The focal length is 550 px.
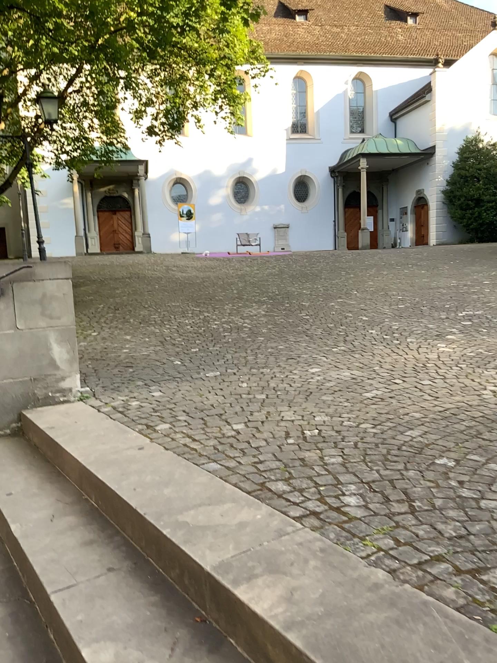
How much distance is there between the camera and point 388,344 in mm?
4957

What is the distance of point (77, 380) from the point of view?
3648 millimetres

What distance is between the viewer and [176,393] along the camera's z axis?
11.3 feet

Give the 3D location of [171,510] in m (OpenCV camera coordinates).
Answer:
(-0.26, 0.62, 1.84)

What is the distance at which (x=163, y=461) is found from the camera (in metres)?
2.31

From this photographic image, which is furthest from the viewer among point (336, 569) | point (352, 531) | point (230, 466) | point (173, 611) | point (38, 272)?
point (38, 272)

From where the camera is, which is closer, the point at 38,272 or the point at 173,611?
the point at 173,611

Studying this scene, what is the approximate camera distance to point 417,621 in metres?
1.21

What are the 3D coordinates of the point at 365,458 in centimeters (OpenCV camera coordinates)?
(49, 56, 230)

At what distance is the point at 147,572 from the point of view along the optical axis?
174 cm

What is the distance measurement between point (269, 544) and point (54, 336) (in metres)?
2.40

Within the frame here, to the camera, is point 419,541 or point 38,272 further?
point 38,272

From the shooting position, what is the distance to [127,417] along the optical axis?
3.06 meters

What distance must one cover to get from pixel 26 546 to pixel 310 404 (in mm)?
1702

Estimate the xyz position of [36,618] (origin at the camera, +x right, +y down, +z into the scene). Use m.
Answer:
(-0.69, 0.96, 1.79)

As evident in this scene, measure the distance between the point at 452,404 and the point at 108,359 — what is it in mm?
2564

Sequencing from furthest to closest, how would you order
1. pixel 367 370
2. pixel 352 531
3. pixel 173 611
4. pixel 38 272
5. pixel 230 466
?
pixel 367 370
pixel 38 272
pixel 230 466
pixel 352 531
pixel 173 611

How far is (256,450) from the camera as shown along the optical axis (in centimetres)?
243

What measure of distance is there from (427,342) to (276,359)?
151 centimetres

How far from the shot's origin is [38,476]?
263 cm

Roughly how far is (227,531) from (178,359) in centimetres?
275

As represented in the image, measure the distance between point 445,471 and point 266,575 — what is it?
1.02 metres
